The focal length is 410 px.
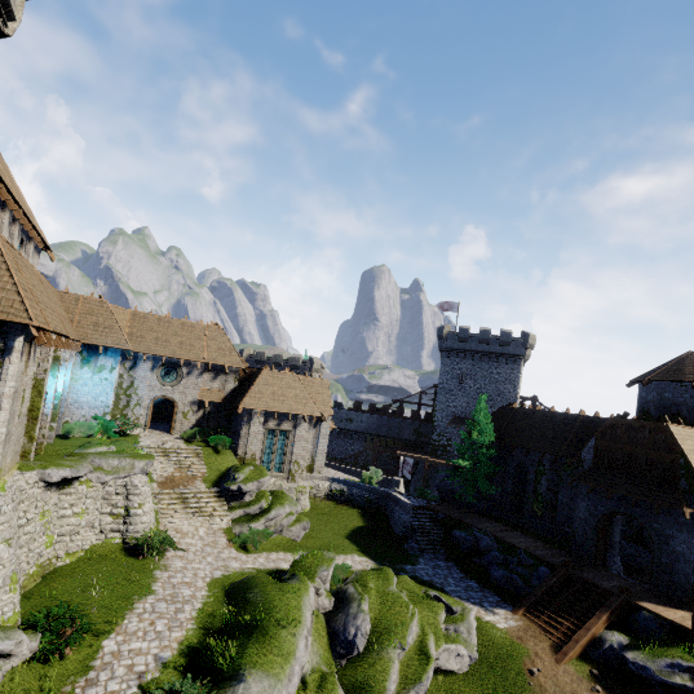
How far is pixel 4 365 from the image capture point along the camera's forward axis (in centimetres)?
1280

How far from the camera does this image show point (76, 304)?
27314 mm

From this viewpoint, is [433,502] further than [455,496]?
Yes

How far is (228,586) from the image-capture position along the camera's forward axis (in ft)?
59.3

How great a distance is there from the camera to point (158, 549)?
62.7 ft

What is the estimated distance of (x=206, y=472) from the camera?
91.5ft

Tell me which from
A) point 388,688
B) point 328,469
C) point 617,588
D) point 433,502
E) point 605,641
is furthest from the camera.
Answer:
point 328,469

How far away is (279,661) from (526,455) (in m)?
25.8

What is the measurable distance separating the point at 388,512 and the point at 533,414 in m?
14.7

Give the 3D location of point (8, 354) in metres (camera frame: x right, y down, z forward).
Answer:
(-10.90, 0.28, 12.87)

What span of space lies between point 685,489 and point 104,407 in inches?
1353

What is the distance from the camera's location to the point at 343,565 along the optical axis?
21505 mm

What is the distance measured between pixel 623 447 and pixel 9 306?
99.6 feet

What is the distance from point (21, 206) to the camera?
20011mm

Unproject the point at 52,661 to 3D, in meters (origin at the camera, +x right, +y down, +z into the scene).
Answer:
(-8.96, 9.56, 11.80)

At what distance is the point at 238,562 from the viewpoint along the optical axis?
20711 millimetres

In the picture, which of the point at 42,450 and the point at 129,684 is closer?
the point at 129,684

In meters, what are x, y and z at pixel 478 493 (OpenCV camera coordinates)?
(11.07, 12.41, 34.83)

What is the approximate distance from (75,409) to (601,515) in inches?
1315

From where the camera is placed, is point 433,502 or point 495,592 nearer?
point 495,592

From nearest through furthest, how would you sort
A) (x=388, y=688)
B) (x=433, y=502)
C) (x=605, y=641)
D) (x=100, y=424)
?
(x=388, y=688) < (x=605, y=641) < (x=100, y=424) < (x=433, y=502)

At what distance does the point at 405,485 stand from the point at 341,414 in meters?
13.0

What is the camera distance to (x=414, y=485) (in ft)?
172
